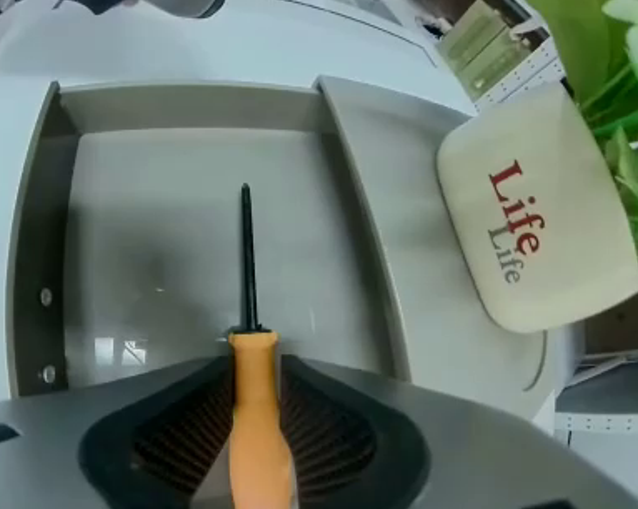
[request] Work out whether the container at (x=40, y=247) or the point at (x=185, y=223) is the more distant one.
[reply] The point at (x=185, y=223) is the more distant one.
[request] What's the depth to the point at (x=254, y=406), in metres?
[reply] The point at (x=254, y=406) sits about 0.104 m away.
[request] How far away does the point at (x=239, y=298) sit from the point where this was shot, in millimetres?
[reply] Roughly 118 mm from the viewpoint.
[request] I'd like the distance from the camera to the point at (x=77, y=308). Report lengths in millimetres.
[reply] That's 80 mm.
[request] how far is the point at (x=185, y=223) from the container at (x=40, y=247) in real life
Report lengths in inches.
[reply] Somewhere around 2.7 in.
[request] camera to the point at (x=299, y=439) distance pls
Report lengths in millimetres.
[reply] Roughly 91 mm.
